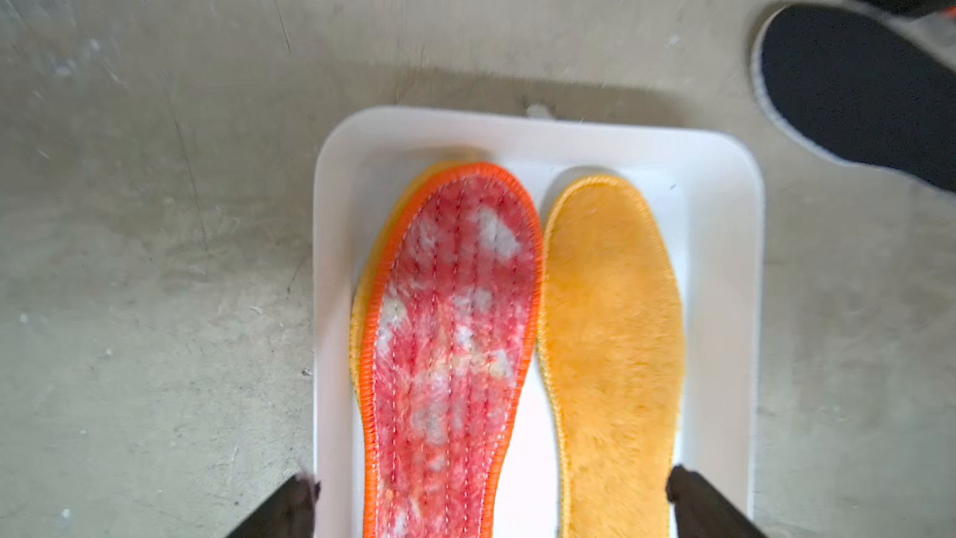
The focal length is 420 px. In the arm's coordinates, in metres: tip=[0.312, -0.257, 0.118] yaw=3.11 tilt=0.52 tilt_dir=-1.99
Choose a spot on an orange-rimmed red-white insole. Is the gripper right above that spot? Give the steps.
Orange-rimmed red-white insole: pixel (450, 348)
Spot straight below the gripper: (460, 392)
Offset right in the picture ≈ -0.005 m
Offset up in the picture ≈ 0.017 m
Picture right, in the arm's axes = (cos(yaw), sin(yaw)) = (cos(3.11), sin(3.11)) = (-1.000, 0.032)
Picture up, in the arm's axes = (-sin(yaw), cos(yaw)) = (-0.032, -1.000)
Move = offset right * picture right + offset up * picture up = -0.005 * (-1.000, 0.032) + 0.017 * (-0.032, -1.000) = (0.004, -0.017) m
Goal = tip + move = (0.312, -0.257) + (0.004, -0.017) = (0.316, -0.274) m
Length of the move = sqrt(0.004^2 + (-0.017)^2) = 0.017 m
Lined up (within 0.02 m)? 0.017 < 0.02, so yes
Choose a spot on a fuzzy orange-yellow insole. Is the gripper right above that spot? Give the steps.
Fuzzy orange-yellow insole: pixel (611, 348)
Spot straight below the gripper: (460, 392)
Offset right in the picture ≈ 0.076 m
Offset up in the picture ≈ 0.012 m
Picture right, in the arm's axes = (cos(yaw), sin(yaw)) = (cos(3.11), sin(3.11)) = (-1.000, 0.032)
Picture up, in the arm's axes = (-sin(yaw), cos(yaw)) = (-0.032, -1.000)
Move = offset right * picture right + offset up * picture up = 0.076 * (-1.000, 0.032) + 0.012 * (-0.032, -1.000) = (-0.076, -0.010) m
Goal = tip + move = (0.312, -0.257) + (-0.076, -0.010) = (0.236, -0.267) m
Length of the move = sqrt((-0.076)^2 + (-0.010)^2) = 0.077 m
Lined up (within 0.02 m)? 0.077 >= 0.02, so no
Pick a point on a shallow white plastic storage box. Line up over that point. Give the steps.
Shallow white plastic storage box: pixel (723, 176)
Spot straight below the gripper: (460, 392)
Offset right in the picture ≈ 0.121 m
Offset up in the picture ≈ 0.089 m
Picture right, in the arm's axes = (cos(yaw), sin(yaw)) = (cos(3.11), sin(3.11)) = (-1.000, 0.032)
Picture up, in the arm's axes = (-sin(yaw), cos(yaw)) = (-0.032, -1.000)
Move = offset right * picture right + offset up * picture up = 0.121 * (-1.000, 0.032) + 0.089 * (-0.032, -1.000) = (-0.124, -0.085) m
Goal = tip + move = (0.312, -0.257) + (-0.124, -0.085) = (0.188, -0.342) m
Length of the move = sqrt((-0.124)^2 + (-0.085)^2) = 0.150 m
Lined up before moving (within 0.02 m)? 0.150 >= 0.02, so no
